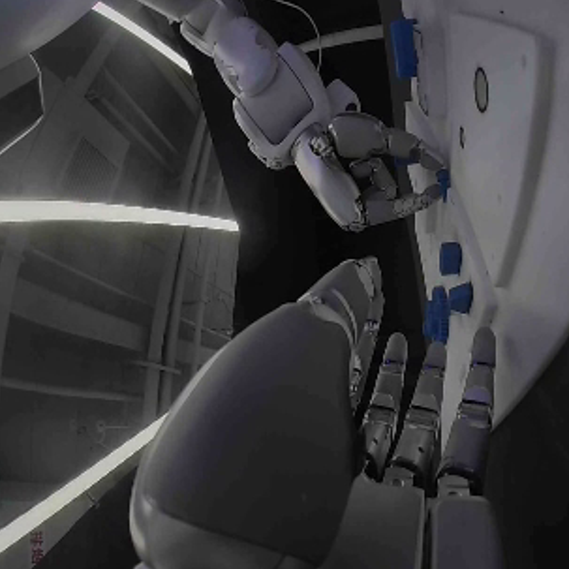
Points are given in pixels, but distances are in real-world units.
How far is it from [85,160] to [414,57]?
2.661m

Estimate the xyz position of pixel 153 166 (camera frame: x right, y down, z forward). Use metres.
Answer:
(-1.532, -1.128, 2.655)

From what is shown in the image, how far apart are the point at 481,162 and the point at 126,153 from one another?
301.8 cm

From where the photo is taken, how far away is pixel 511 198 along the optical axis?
9.2 centimetres

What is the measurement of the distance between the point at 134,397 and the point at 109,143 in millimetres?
2256

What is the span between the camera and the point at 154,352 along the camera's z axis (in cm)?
258.9

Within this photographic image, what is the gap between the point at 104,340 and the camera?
6.949 ft

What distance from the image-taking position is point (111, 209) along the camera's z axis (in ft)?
4.614

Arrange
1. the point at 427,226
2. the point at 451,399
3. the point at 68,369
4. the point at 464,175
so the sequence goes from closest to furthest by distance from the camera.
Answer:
the point at 464,175 → the point at 451,399 → the point at 427,226 → the point at 68,369

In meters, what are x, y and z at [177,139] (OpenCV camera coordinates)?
(-1.324, -1.453, 2.841)

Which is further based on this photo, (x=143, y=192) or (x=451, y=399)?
(x=143, y=192)

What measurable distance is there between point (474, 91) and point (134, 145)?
10.095 feet

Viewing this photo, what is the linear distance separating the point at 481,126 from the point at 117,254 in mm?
2923

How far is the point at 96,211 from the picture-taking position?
132.8 cm

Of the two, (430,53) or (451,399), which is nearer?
(430,53)

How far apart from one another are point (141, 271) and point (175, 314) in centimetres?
58.4

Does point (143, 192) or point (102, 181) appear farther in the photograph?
point (143, 192)

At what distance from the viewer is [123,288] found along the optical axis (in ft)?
8.003

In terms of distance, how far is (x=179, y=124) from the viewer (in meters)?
2.823

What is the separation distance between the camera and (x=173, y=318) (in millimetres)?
2669

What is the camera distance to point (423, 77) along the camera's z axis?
190mm

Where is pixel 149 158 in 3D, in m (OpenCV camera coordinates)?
(-1.556, -1.185, 2.596)

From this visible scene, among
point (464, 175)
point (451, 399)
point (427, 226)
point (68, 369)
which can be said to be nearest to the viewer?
point (464, 175)
